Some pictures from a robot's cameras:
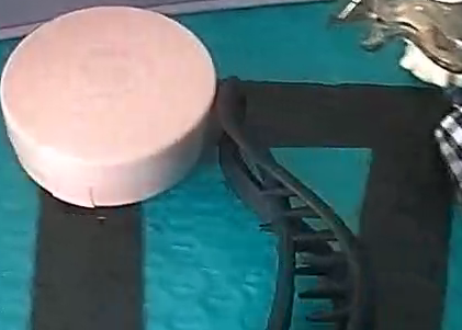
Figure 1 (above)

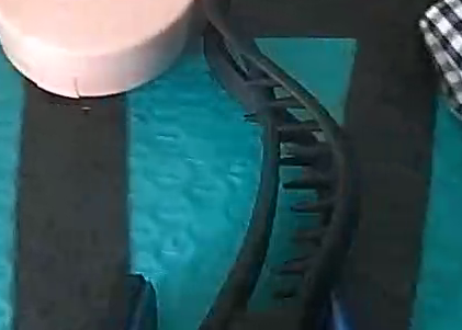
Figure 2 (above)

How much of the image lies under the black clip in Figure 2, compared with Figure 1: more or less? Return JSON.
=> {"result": "more"}
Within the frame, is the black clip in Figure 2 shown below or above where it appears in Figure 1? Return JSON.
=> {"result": "above"}
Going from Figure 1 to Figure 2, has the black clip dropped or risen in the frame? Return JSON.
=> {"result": "risen"}
